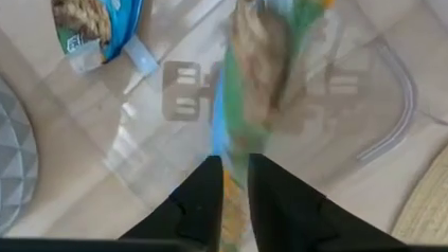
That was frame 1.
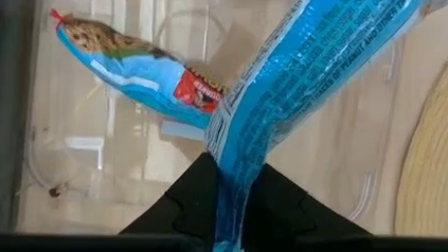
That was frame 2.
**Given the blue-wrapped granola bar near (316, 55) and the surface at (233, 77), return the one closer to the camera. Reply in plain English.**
Of the blue-wrapped granola bar near (316, 55) and the surface at (233, 77), nearest the camera position is the blue-wrapped granola bar near (316, 55).

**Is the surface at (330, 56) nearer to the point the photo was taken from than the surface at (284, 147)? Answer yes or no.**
yes

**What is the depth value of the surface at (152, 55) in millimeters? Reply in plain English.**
The depth of the surface at (152, 55) is 188 mm.

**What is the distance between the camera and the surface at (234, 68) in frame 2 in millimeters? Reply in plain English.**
The camera depth at the surface at (234, 68) in frame 2 is 221 mm.

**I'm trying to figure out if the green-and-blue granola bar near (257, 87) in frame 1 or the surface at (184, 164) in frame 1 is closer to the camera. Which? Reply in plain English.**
Between the green-and-blue granola bar near (257, 87) in frame 1 and the surface at (184, 164) in frame 1, the one more in the foreground is the green-and-blue granola bar near (257, 87) in frame 1.

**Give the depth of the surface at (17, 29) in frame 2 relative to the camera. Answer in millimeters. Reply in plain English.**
From where the picture was taken, the surface at (17, 29) in frame 2 is about 191 mm away.

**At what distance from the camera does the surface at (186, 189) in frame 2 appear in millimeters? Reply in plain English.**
Measured from the camera, the surface at (186, 189) in frame 2 is 78 mm away.

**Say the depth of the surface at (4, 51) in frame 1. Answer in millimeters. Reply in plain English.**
The camera sees the surface at (4, 51) in frame 1 at a depth of 173 mm.

